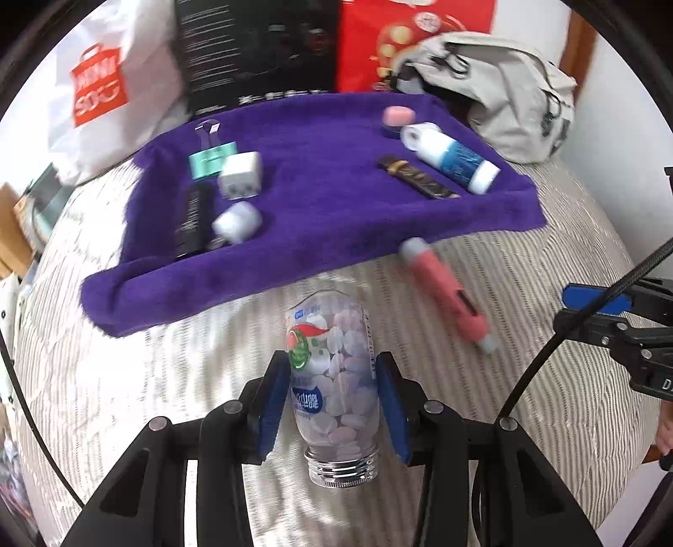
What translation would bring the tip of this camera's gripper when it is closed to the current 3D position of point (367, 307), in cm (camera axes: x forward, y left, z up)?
(2.1, -2.1, 2.6)

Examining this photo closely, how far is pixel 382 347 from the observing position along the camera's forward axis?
0.140 m

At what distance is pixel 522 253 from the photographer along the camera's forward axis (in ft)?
0.587

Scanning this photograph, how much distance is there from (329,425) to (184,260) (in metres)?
0.108

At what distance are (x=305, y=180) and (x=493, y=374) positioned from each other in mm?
200

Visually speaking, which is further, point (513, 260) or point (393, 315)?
point (513, 260)

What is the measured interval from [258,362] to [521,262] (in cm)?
21.4

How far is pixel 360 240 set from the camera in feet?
0.477

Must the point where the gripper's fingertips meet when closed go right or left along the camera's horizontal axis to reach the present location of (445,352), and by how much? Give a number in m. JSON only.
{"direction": "right", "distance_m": 0.067}

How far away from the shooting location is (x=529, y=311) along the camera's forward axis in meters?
0.153

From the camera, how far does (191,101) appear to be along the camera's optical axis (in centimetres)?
24.6

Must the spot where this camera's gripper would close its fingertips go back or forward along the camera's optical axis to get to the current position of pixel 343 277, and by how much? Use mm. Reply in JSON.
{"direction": "forward", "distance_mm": 31}

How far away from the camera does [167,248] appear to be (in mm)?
155

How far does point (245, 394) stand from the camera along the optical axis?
3.39 inches

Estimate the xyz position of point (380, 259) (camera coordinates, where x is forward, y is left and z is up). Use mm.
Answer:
(168, -32, 21)

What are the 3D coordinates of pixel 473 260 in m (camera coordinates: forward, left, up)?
(0.172, -0.106, 0.024)

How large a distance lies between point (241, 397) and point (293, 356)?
0.031 m

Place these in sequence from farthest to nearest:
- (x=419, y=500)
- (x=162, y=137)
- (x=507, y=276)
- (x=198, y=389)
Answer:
(x=162, y=137), (x=507, y=276), (x=198, y=389), (x=419, y=500)

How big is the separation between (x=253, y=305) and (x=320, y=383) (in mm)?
73

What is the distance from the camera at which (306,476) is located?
0.106 meters

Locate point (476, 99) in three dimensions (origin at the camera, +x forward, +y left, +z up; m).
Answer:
(0.204, -0.168, 0.225)

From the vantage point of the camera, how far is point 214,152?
0.194 metres

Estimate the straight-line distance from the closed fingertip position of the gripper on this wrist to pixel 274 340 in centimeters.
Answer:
3.5

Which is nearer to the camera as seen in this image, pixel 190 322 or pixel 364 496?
pixel 364 496

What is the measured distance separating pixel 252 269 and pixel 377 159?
16.6 centimetres

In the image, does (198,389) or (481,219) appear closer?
(198,389)

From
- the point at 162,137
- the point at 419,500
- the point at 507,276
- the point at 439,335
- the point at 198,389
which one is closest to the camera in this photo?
the point at 419,500
